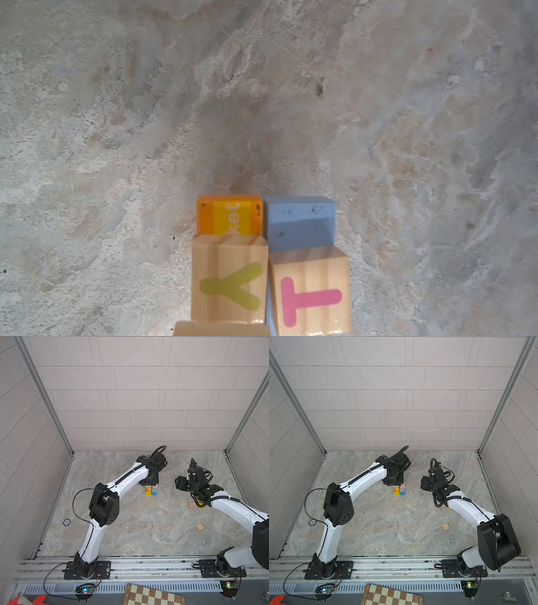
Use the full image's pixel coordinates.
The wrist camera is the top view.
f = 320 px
| farther one between the orange-yellow block at 228,216 and the spot at pixel 501,111 | the spot at pixel 501,111 |
| depth of the light blue brick at 299,219 | 13.9 cm |
| viewer distance to the spot at pixel 148,148 | 18.2 cm |
| lens-to-spot at pixel 290,7 distance | 19.1 cm |
| the spot at pixel 468,7 depth | 21.0 cm |
